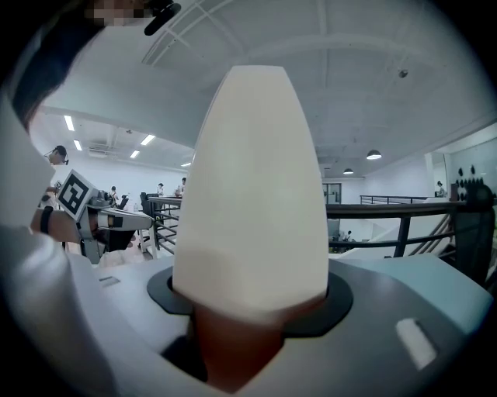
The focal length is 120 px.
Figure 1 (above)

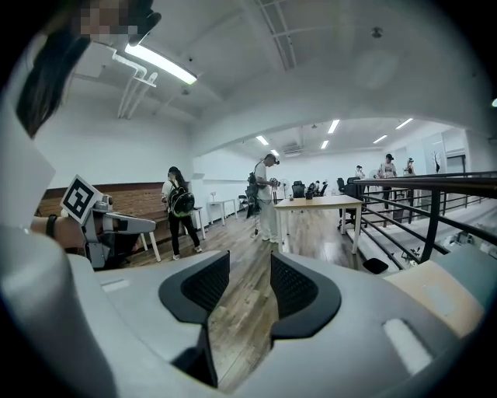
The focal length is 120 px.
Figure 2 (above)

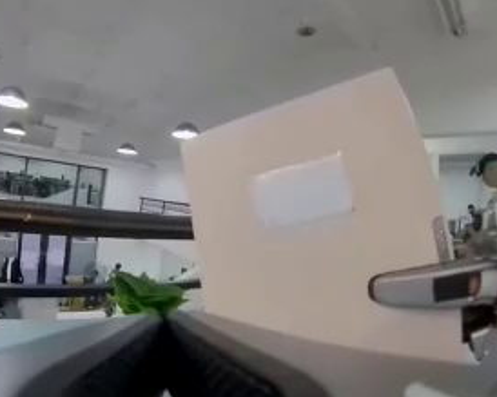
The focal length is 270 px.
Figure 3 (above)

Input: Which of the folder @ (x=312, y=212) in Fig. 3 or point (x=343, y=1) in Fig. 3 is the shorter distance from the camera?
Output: The folder @ (x=312, y=212) in Fig. 3
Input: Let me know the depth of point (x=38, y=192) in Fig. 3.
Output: 16.1 feet
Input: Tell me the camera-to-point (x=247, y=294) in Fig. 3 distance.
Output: 0.9 feet
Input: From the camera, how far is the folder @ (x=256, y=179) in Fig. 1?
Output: 0.2 feet
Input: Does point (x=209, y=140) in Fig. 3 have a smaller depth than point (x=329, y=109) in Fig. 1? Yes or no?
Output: Yes
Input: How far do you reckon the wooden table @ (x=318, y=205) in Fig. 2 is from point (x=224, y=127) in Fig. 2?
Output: 7.9 feet
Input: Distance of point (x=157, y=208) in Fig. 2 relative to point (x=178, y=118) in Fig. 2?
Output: 7.7 feet
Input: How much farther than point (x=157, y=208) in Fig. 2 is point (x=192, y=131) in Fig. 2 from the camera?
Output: 2.1 feet
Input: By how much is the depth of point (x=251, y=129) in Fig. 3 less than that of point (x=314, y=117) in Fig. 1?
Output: 7.8 feet
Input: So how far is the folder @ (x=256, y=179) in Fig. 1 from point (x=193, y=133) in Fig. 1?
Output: 8.9 feet
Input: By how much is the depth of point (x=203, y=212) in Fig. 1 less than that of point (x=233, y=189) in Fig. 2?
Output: 14.6 feet
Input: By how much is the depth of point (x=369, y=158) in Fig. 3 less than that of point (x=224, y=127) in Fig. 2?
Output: 7.0 feet
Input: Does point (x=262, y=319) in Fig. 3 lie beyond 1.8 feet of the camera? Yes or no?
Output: No
